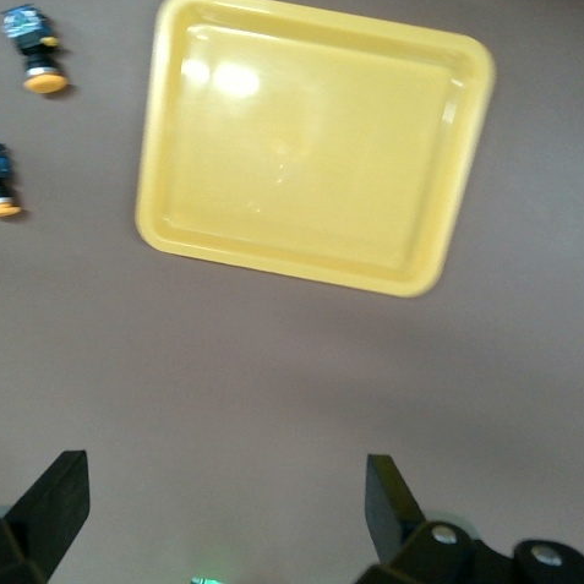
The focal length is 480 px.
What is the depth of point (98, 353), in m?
0.583
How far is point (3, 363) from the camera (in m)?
0.593
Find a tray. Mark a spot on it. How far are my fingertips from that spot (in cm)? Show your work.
Where the fingertips would meet: at (231, 464), depth ~ 16.4 cm
Tray: at (312, 134), depth ~ 50.7 cm
Ahead = object depth - fingertip depth = 50.7 - 16.4 = 34.3 cm
Right of the fingertips ~ 6.5 cm
Down from the fingertips ~ -22.9 cm
Distance = sqrt(ahead**2 + right**2 + down**2) = sqrt(34.3**2 + 6.5**2 + (-22.9)**2) = 41.8 cm
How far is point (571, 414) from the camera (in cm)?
56.8
